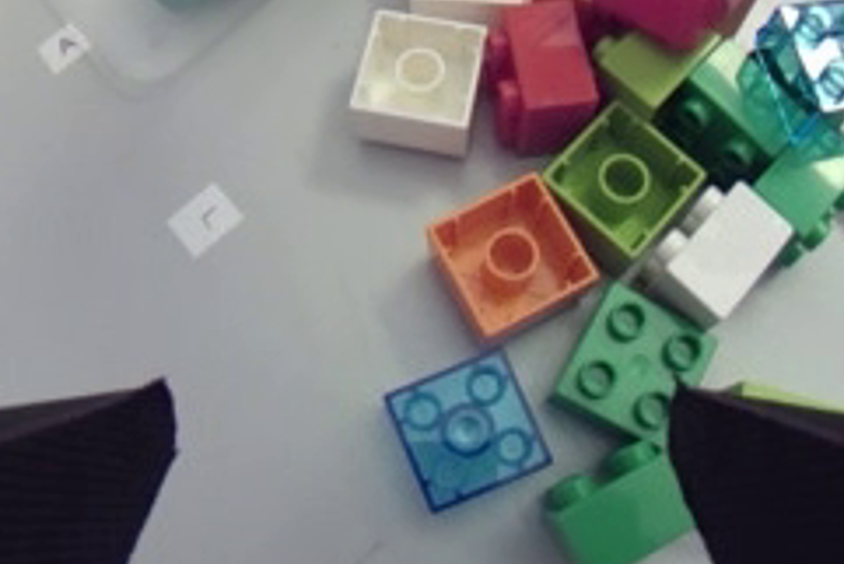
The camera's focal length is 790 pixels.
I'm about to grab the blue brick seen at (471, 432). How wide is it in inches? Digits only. 1.2
